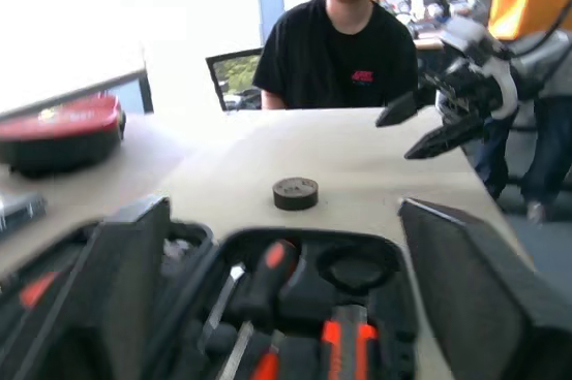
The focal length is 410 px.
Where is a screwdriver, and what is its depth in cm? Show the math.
Position in the image: (348, 338)
Edge pixels: (326, 364), (373, 362)
Size in pixels = √((373 − 326)² + (364 − 362)²) = 47 px
Real size ≈ 2.5 cm
Distance from the camera = focal length × real size ÷ size in pixels = 410 × 2.5 ÷ 47 = 21.8 cm
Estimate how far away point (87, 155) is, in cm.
59.3
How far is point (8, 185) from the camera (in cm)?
57.9
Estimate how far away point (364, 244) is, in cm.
31.2
